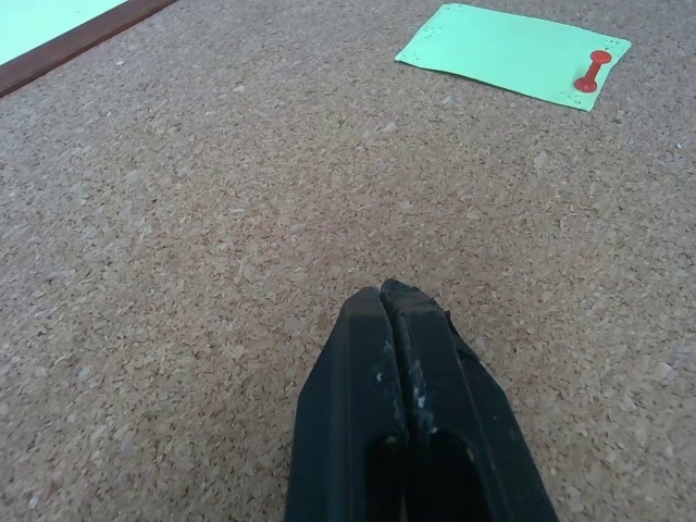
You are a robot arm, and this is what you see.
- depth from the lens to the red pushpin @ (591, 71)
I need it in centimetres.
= 14.8
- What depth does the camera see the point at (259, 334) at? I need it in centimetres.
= 10.2
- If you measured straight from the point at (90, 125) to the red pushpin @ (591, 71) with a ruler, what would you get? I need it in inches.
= 7.1
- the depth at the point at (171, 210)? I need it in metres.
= 0.125
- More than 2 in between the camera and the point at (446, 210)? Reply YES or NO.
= YES
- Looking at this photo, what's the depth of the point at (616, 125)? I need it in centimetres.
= 13.9
